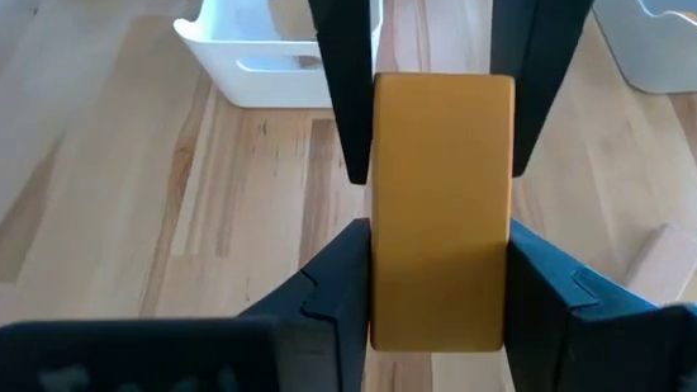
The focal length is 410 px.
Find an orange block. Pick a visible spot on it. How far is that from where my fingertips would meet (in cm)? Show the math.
Where the fingertips would meet: at (429, 235), depth ≈ 10.9 cm
Orange block: at (445, 113), depth ≈ 8.7 cm
Forward = object depth − fingertip depth = 8.7 − 10.9 = -2.2 cm
Right of the fingertips ≈ 0.1 cm
Down from the fingertips ≈ -2.9 cm
Distance = √(forward² + right² + down²) = √((-2.2)² + 0.1² + (-2.9)²) = 3.6 cm
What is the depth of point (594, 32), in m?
0.401
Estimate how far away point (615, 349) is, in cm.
5.1
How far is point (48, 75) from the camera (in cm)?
34.7
